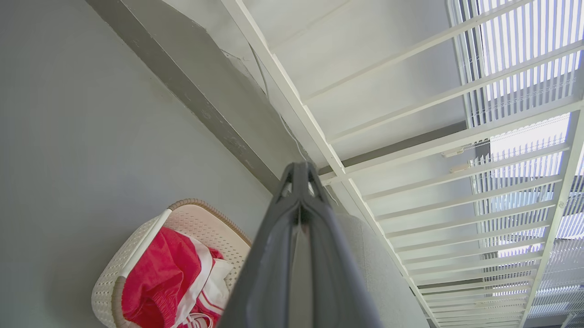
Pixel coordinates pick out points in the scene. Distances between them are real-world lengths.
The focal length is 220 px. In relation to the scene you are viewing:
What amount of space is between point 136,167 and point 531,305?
2510 millimetres

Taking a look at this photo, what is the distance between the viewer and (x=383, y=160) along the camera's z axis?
924 millimetres

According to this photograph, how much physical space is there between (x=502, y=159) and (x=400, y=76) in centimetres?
57.3

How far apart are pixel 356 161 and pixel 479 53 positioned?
70.4cm

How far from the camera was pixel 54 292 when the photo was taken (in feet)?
1.016

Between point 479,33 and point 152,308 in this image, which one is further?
point 479,33

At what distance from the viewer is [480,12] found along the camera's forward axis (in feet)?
2.126

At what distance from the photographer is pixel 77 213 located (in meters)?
0.371

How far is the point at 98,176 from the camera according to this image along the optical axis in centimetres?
41.8

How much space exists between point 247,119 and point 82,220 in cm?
52.8

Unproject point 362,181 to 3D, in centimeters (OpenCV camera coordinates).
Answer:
(40.6, 13.6, 125.3)

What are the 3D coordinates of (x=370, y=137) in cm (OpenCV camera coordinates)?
(41.7, -10.3, 117.1)

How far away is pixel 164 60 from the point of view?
0.575 meters

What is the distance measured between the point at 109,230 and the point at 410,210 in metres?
1.226

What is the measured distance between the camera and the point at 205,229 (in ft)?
1.616

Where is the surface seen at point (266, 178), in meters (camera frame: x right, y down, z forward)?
(-0.093, 0.079, 0.845)

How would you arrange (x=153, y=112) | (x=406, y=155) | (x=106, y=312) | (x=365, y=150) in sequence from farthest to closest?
(x=365, y=150)
(x=406, y=155)
(x=153, y=112)
(x=106, y=312)

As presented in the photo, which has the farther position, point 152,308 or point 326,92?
point 326,92

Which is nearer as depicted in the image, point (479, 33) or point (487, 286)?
point (479, 33)

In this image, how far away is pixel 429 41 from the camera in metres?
0.600

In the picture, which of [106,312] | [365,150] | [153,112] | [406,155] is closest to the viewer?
[106,312]

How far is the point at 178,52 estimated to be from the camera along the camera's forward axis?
60.5 centimetres

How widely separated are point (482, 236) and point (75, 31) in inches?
73.45
